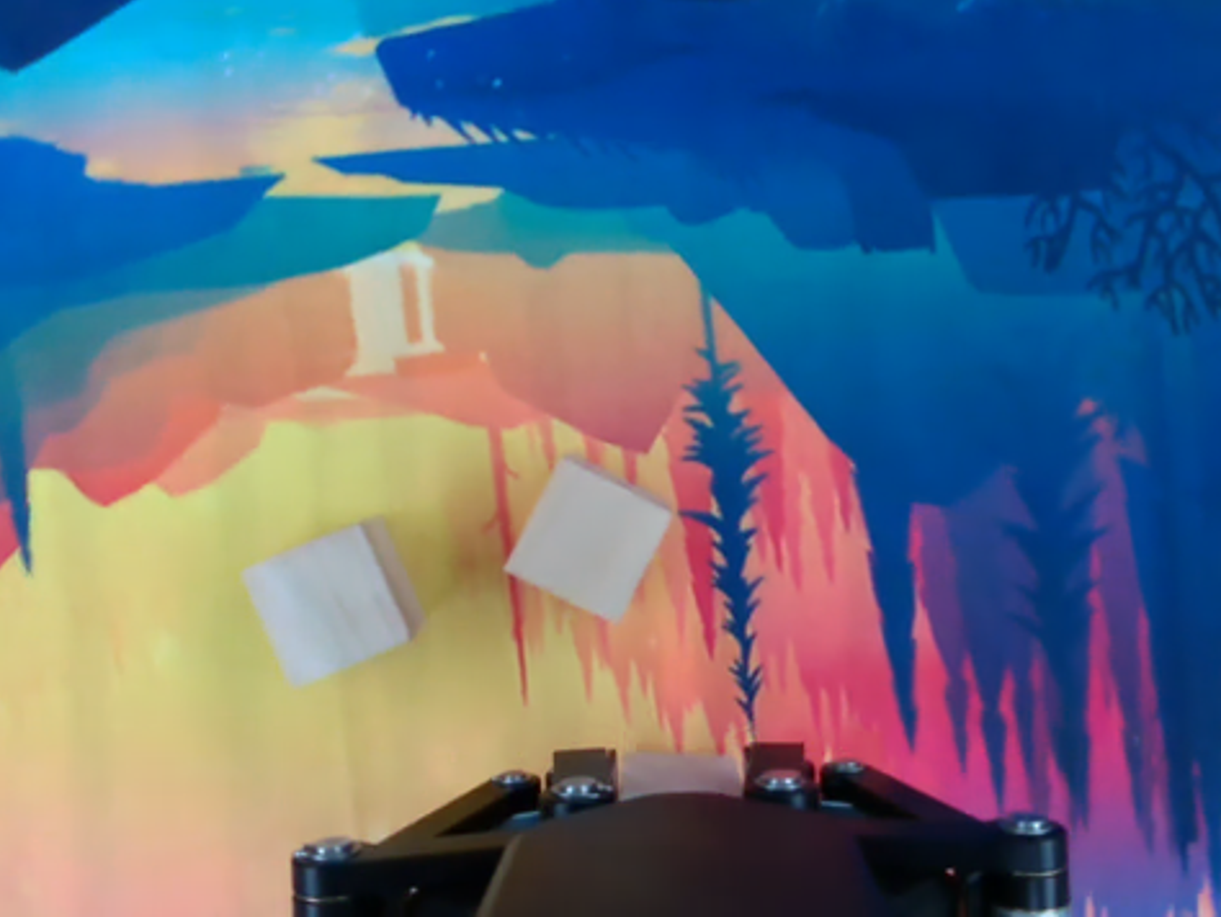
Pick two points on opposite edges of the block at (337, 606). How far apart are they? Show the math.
Actual span ≈ 3.0 cm
Edge pixels: (310, 541), (360, 660)
Span in pixels = √((360 − 310)² + (660 − 541)²) = 129 px
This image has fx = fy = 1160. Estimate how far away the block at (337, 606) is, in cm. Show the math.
Distance = focal length × actual span ÷ span in pixels = 1160 × 3.0 ÷ 129 = 27.0 cm
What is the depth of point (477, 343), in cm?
29.9
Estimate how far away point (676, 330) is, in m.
0.30
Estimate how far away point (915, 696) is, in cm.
30.9
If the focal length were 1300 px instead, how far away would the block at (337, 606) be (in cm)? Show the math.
Distance = focal length × actual span ÷ span in pixels = 1300 × 3.0 ÷ 129 = 30.2 cm
